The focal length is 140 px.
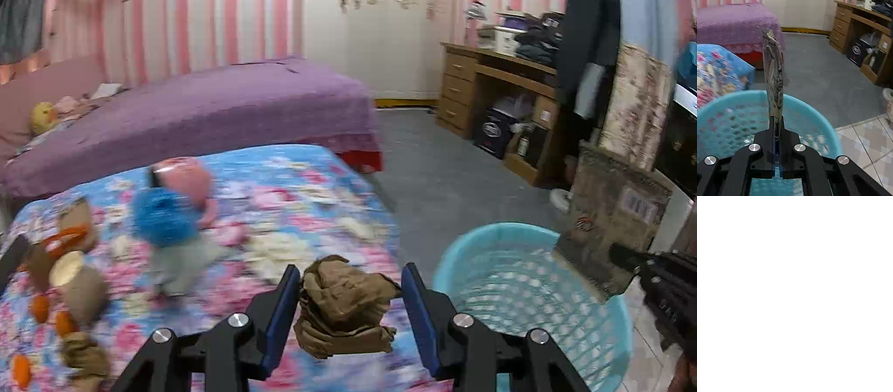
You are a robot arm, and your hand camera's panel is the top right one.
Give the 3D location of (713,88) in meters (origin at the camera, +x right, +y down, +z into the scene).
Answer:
(-0.205, -0.021, 0.310)

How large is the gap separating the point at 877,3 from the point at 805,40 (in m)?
1.309

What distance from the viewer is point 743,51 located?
975 millimetres

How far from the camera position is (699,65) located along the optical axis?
12.41 inches

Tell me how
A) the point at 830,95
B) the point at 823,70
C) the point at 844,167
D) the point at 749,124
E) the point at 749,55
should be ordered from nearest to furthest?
the point at 844,167 < the point at 749,124 < the point at 749,55 < the point at 830,95 < the point at 823,70

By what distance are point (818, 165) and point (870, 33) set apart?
2.032 metres

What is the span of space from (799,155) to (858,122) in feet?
3.289

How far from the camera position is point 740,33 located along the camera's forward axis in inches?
34.78

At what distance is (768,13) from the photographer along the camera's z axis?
1.039 metres

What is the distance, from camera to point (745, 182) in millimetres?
53

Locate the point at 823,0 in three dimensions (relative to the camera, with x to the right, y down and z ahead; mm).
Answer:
(599, -1753, 2085)

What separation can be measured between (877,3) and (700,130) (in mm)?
1792

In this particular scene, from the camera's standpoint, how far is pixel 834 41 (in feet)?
6.630

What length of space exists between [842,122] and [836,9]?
1.749 meters

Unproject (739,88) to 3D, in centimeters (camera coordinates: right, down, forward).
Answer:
(-17.2, -3.0, 41.2)

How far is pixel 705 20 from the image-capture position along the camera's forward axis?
2.694ft

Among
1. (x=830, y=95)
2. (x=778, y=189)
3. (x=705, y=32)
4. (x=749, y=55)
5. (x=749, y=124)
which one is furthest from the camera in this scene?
(x=830, y=95)

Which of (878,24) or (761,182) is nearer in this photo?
(761,182)

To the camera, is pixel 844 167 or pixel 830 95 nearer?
pixel 844 167

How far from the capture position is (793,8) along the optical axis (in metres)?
2.064

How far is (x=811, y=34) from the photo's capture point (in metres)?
2.426

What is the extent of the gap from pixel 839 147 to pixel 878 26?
151.6 centimetres

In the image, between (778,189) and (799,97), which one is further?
(799,97)
